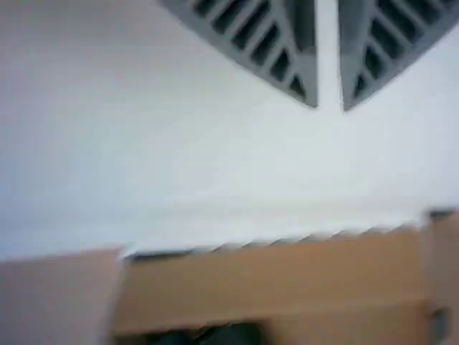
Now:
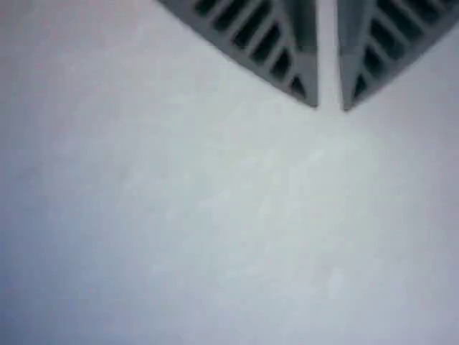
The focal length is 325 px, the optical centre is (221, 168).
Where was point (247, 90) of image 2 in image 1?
[178, 220]
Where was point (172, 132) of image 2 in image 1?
[120, 253]
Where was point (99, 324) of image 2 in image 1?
out of view
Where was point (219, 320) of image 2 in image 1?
out of view
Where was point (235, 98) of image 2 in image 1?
[170, 226]
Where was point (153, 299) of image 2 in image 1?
out of view
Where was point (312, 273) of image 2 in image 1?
out of view
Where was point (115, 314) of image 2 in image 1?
out of view
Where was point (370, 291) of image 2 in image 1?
out of view
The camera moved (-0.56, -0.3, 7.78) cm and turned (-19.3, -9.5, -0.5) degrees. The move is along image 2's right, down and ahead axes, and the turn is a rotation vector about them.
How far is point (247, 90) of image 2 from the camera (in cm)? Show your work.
Match in image 1: (178, 220)
Lens distortion: small
Corrected for the turn = (178, 220) rotated by (19.3, 9.5, 0.5) degrees = (233, 109)
Disparity in y = 109 - 90 = 19 px
Pixels from centre = 109 - 168 = -59 px
Depth = (focal length * move down - pixels from centre * move ahead) / disparity = (325 * (-0.3) - (-59) * 7.78) / 19 = (-97.5 - (-459.02)) / 19 = 361.52 / 19 = 19.0 cm
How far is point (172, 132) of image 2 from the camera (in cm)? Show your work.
Match in image 1: (120, 253)
Lens distortion: small
Corrected for the turn = (120, 253) rotated by (19.3, 9.5, 0.5) degrees = (179, 140)
Disparity in y = 140 - 132 = 8 px, too small to triangulate
Estimated depth ≈ 18.6 cm
